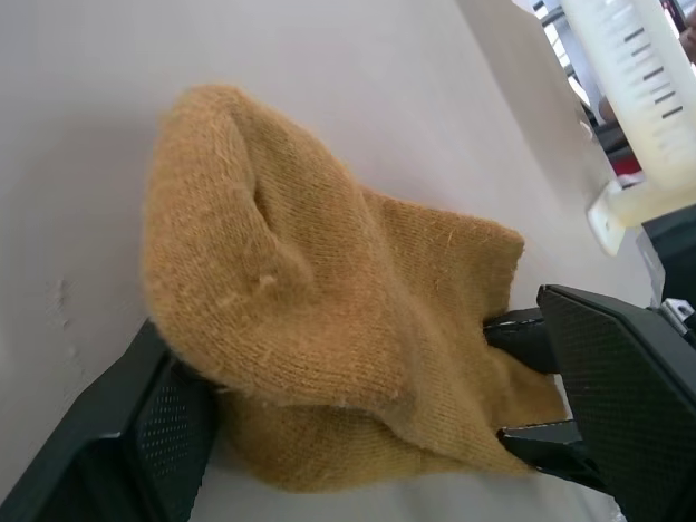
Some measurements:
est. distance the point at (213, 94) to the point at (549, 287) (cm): 8.1
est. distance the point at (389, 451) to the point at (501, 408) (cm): 7.4
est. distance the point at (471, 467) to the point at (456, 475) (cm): 1.2
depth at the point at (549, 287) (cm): 10.0
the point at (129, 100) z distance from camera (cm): 10.1
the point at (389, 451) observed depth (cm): 10.3
